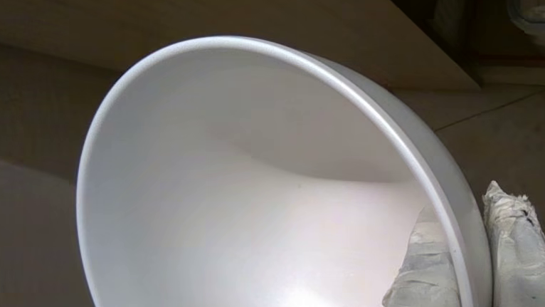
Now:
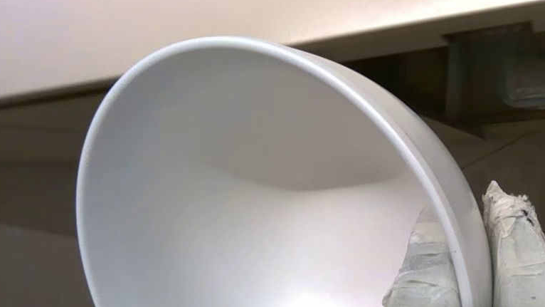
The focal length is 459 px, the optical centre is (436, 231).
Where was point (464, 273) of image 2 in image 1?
moved
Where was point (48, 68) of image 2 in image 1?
out of view
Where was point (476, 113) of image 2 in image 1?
[475, 49]
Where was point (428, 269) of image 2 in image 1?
moved
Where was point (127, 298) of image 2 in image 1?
moved
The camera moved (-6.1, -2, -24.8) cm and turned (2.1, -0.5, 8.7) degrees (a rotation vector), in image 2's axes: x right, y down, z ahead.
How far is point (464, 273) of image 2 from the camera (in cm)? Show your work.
In image 1: it moved, so can't triangulate
Estimated depth ≈ 9.8 cm
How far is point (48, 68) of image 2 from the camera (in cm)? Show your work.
In image 1: out of view, so can't triangulate
Estimated depth ≈ 37.3 cm
